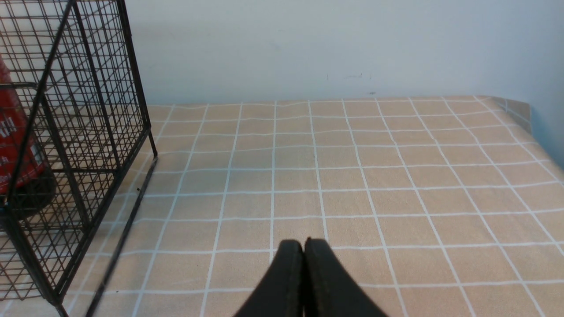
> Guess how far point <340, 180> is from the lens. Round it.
~43cm
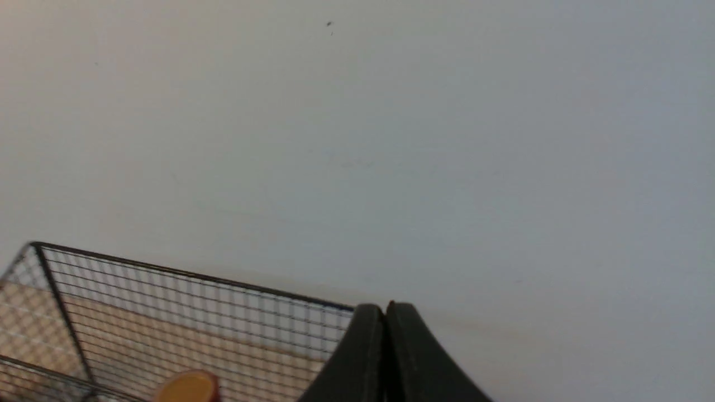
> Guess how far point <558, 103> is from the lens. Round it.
~40cm
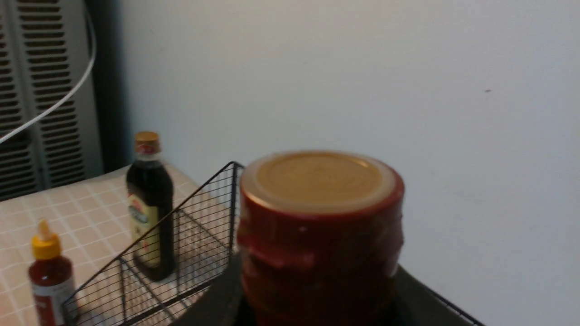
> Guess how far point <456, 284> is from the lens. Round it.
~54cm
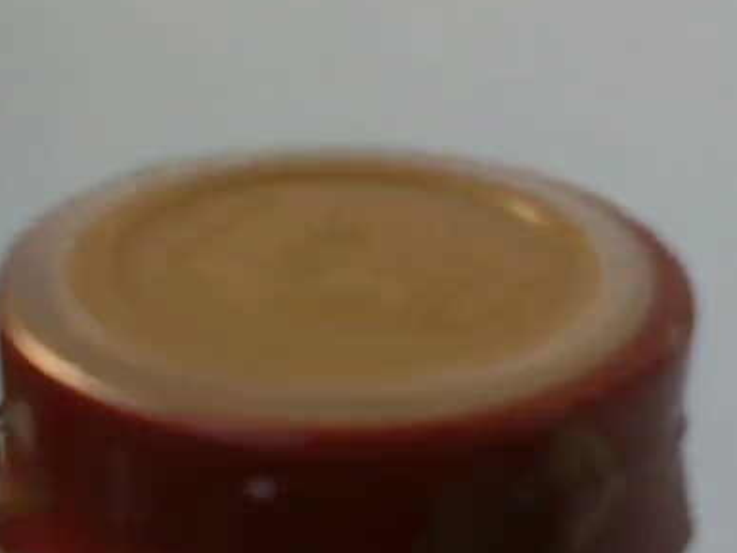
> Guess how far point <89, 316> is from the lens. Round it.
~8cm
